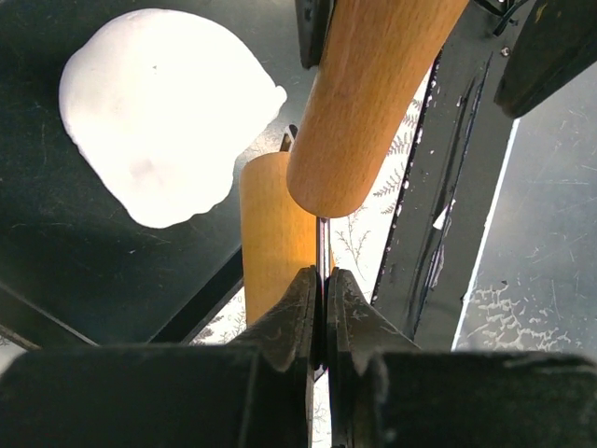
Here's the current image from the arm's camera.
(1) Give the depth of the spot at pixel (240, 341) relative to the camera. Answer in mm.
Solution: about 80 millimeters
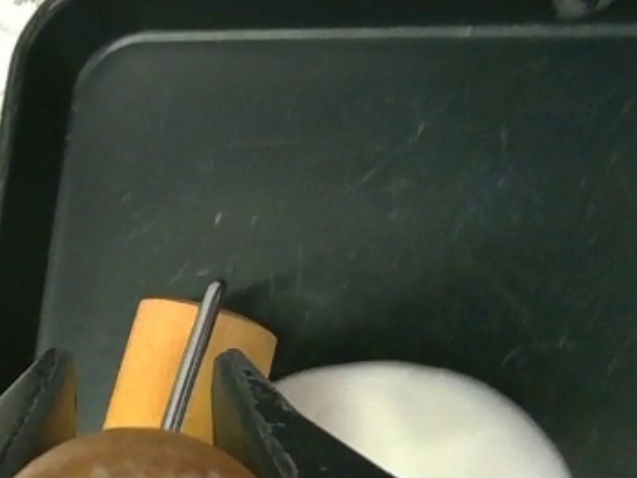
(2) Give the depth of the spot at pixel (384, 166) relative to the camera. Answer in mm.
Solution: about 259 millimeters
